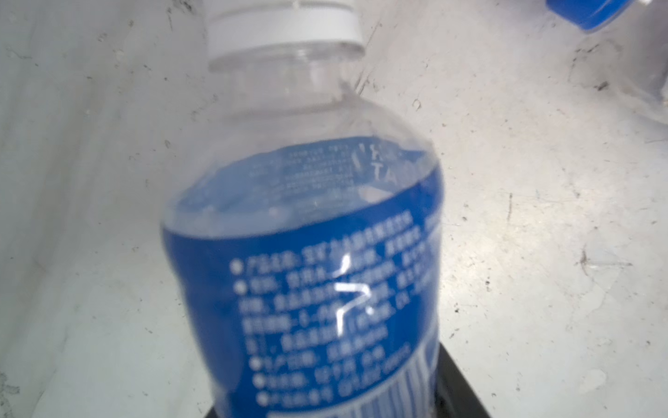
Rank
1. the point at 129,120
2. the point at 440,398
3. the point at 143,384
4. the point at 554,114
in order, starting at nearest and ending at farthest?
the point at 440,398, the point at 554,114, the point at 129,120, the point at 143,384

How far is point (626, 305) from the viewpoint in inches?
6.30

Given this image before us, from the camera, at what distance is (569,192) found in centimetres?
14.9

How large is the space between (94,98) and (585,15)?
0.221 m

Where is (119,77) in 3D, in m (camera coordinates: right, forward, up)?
(-0.108, 0.159, 0.063)

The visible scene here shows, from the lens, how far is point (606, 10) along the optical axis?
0.320 ft

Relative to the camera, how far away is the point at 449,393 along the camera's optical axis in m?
0.075

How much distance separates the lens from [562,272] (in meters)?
0.159

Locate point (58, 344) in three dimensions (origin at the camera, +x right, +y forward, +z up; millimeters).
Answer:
(-162, 200, -73)

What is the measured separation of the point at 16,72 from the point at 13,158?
0.140 feet

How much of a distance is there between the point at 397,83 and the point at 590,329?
0.158 metres

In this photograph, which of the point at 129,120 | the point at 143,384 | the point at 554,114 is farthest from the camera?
the point at 143,384

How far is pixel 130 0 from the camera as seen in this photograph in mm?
149

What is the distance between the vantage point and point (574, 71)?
13.5cm

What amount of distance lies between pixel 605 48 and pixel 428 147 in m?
0.089

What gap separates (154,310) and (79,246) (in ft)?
0.173

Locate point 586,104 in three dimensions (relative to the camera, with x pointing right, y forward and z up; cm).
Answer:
(11.9, 13.8, 4.6)

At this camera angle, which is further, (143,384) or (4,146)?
(143,384)

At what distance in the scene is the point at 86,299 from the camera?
191mm

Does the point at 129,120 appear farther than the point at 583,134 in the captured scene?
Yes

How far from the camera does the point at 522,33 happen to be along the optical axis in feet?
0.437

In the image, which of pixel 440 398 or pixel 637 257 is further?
pixel 637 257

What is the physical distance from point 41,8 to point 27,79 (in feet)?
0.112
